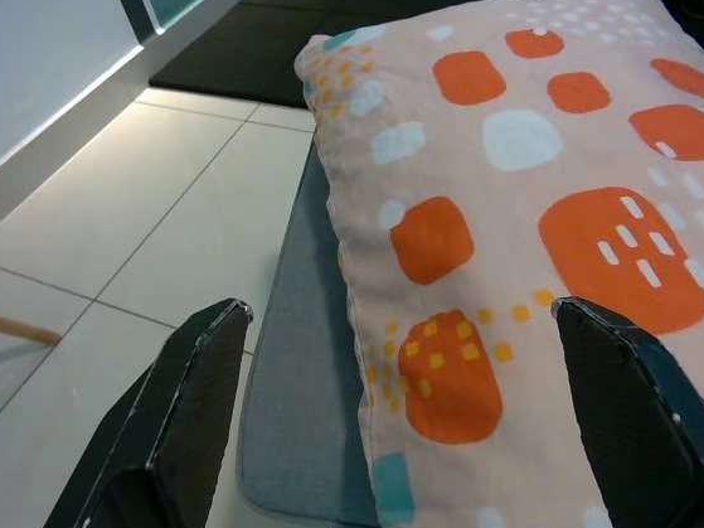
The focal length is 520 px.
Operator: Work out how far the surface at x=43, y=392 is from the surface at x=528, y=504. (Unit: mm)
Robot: 915 mm
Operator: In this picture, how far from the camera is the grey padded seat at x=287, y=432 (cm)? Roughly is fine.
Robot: 36 cm
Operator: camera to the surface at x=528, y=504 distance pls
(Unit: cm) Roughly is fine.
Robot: 21 cm
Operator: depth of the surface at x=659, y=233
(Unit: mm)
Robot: 267 mm
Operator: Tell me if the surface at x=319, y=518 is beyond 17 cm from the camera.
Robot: Yes
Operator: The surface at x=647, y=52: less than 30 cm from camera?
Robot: No
